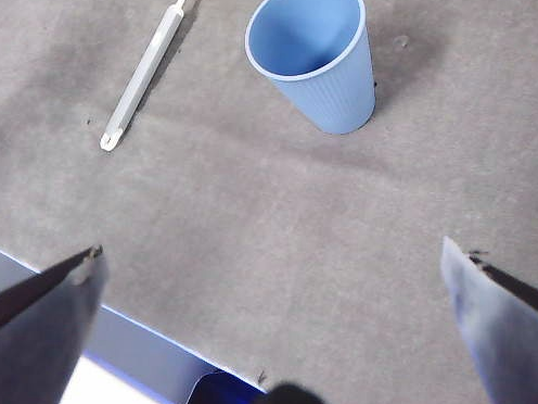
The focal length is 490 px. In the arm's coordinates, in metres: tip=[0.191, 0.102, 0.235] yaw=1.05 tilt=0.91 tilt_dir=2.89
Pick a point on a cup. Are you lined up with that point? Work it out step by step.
Cup: pixel (315, 53)
Where the gripper would land if lowered straight down: (387, 360)
Offset right in the picture ≈ -0.029 m
Offset up in the picture ≈ 0.230 m
Picture right, in the arm's axes = (cos(yaw), sin(yaw)) = (cos(1.05), sin(1.05)) = (0.498, 0.867)
Picture up, in the arm's axes = (-sin(yaw), cos(yaw)) = (-0.867, 0.498)
Move = offset right × picture right + offset up × picture up = -0.029 × (0.498, 0.867) + 0.230 × (-0.867, 0.498) = (-0.214, 0.089) m
Goal = tip + move = (0.191, 0.102) + (-0.214, 0.089) = (-0.023, 0.191) m
Length of the move = √((-0.214)² + 0.089²) = 0.232 m
Lined up (within 0.02 m)? 0.232 ≥ 0.02, so no
